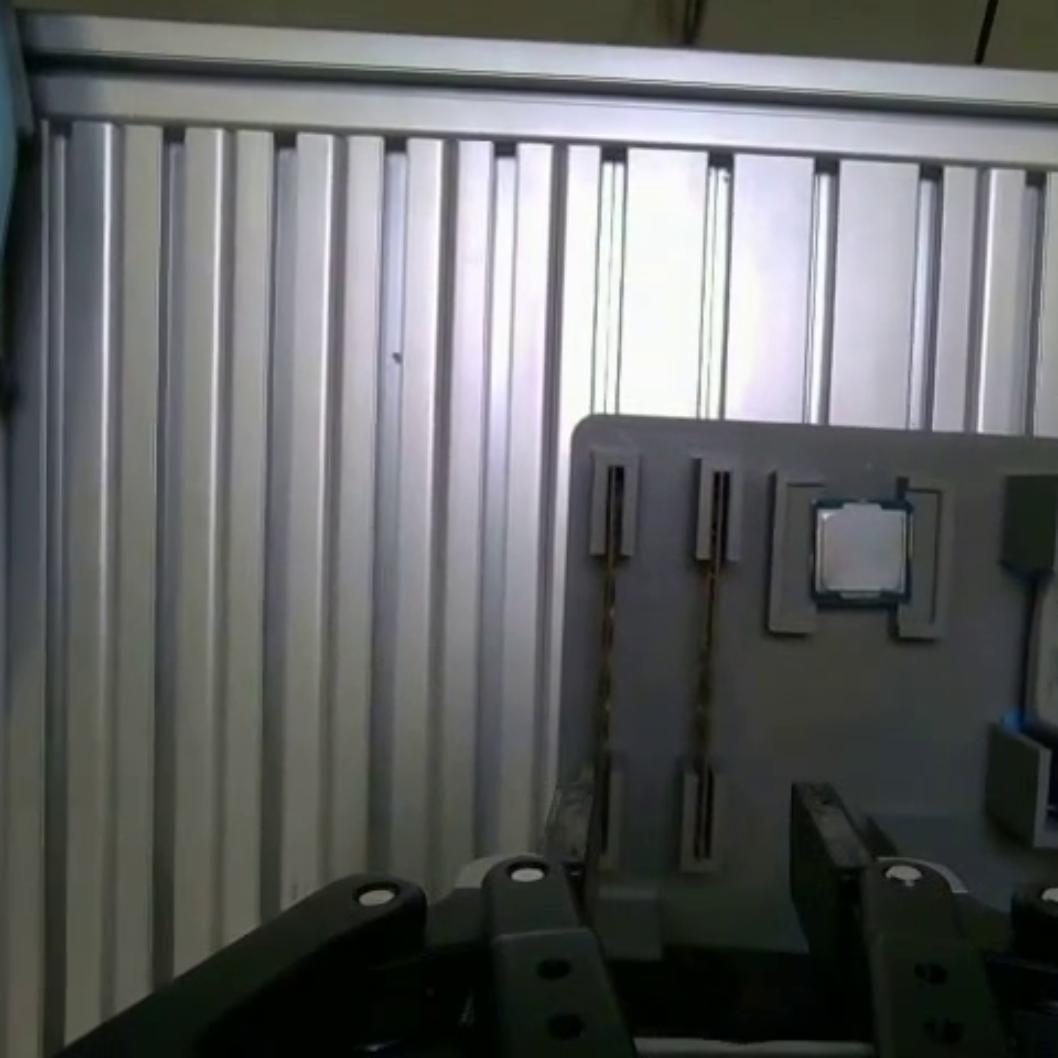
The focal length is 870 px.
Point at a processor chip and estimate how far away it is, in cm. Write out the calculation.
Pixel: (858, 549)
Opposite edges: (861, 503), (861, 600)
Span in the image = 600 − 503 = 97 px
Actual span ≈ 3.5 cm
Depth = focal length × actual span / span in the image = 870 × 3.5 / 97 = 31.4 cm
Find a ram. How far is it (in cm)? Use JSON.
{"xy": [704, 640], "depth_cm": 32.0}
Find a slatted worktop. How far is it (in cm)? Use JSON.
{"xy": [261, 554], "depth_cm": 32.2}
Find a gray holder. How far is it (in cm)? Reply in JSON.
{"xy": [810, 730], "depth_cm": 32.3}
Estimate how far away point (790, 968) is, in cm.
30.9
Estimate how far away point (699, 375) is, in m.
0.324
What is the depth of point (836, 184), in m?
0.326
